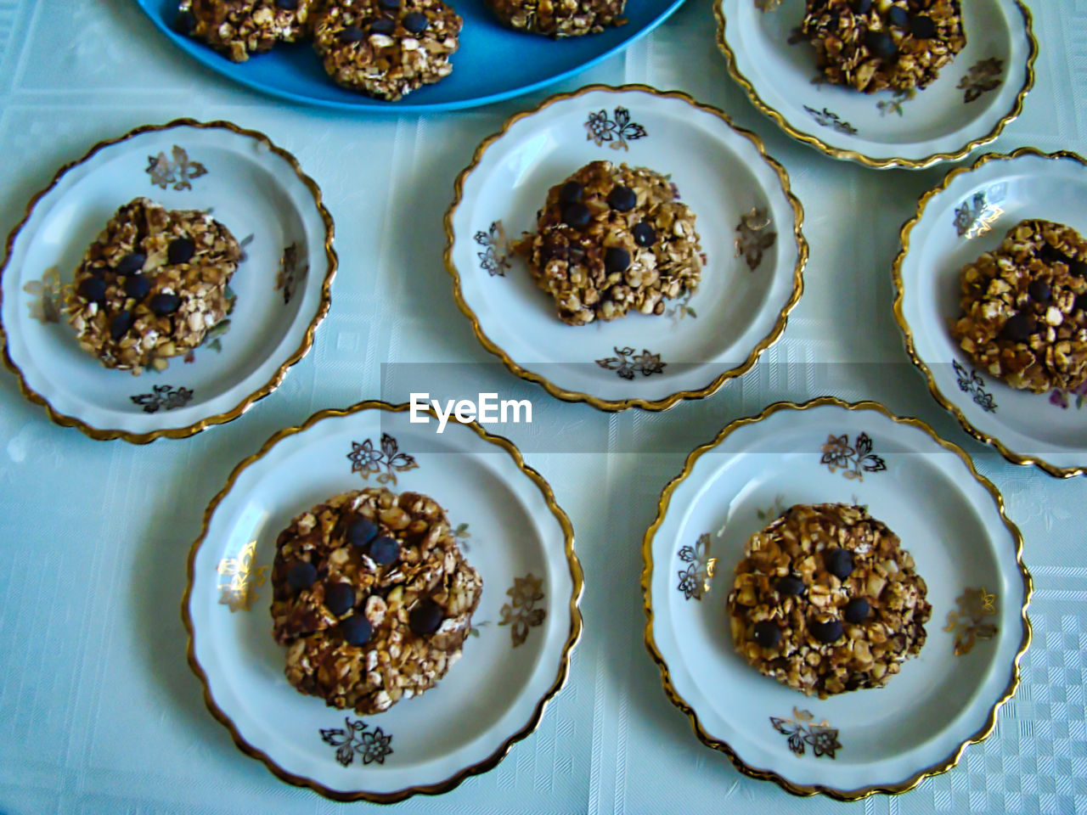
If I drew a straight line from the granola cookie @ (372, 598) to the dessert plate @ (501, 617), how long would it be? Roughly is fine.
around 6 centimetres
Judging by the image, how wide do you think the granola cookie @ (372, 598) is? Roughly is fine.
around 9 centimetres
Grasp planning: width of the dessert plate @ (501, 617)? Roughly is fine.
around 17 centimetres
